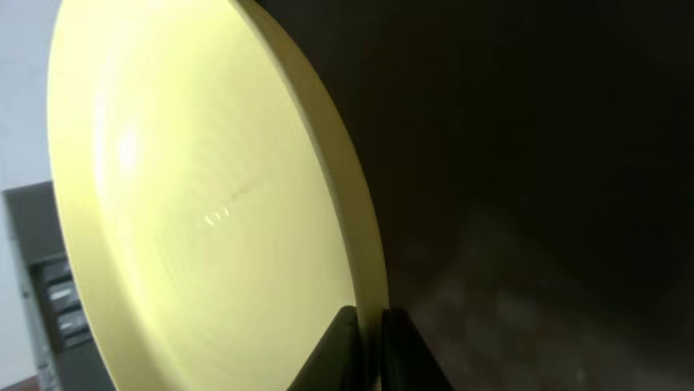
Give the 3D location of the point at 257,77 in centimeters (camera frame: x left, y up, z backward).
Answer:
(2.8, 3.7, -13.8)

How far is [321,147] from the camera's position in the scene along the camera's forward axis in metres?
0.089

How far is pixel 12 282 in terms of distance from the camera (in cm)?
57.0

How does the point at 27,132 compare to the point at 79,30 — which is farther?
the point at 27,132

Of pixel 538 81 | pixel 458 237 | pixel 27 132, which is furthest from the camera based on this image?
pixel 27 132

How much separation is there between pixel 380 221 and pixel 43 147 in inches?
17.23

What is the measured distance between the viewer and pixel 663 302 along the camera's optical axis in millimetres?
97

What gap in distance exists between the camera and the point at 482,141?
12.4 centimetres

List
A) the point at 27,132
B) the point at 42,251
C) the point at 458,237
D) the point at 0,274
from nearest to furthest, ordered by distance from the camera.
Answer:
1. the point at 458,237
2. the point at 42,251
3. the point at 27,132
4. the point at 0,274

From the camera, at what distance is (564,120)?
10.5 centimetres

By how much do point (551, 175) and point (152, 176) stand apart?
0.545 feet

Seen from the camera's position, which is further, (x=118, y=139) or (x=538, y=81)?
(x=118, y=139)

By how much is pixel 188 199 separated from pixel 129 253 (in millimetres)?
59

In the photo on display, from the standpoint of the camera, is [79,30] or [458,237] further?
[79,30]

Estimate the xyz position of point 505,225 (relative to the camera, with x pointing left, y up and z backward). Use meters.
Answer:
(-0.046, -0.008, -0.124)

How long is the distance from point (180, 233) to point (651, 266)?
0.173m

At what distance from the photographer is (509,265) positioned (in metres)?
0.126

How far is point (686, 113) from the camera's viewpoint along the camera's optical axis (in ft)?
0.281

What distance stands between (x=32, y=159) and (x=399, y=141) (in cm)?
46.2

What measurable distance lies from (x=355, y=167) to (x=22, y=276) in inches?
10.52

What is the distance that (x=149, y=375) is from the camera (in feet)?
0.694

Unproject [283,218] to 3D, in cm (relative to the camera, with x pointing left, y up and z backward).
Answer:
(2.1, -0.7, -14.6)

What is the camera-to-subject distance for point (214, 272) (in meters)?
0.183
